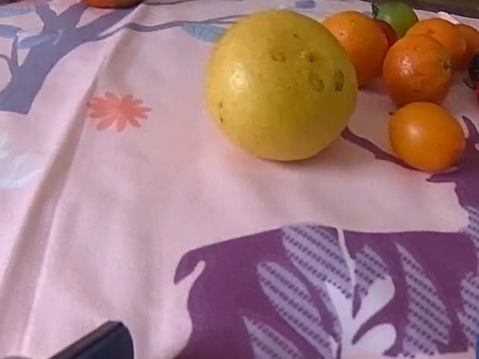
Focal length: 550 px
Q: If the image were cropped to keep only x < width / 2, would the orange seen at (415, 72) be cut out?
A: Yes
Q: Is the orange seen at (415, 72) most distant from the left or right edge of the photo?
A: Left
